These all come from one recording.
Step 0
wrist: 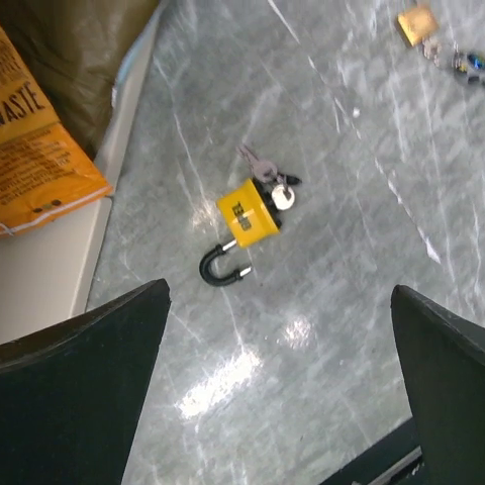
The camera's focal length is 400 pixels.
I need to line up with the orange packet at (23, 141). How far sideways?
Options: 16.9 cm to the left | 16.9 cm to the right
16.9 cm to the left
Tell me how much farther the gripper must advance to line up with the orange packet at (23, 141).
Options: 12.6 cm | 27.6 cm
12.6 cm
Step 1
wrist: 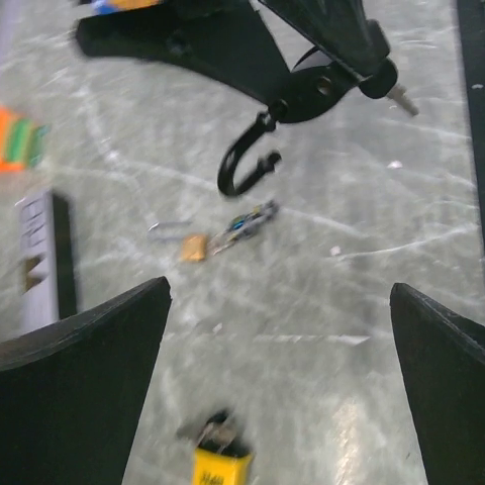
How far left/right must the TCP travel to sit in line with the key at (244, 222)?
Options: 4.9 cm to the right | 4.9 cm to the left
4.9 cm to the left
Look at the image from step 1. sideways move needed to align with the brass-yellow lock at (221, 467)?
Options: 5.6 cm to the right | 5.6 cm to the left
5.6 cm to the left
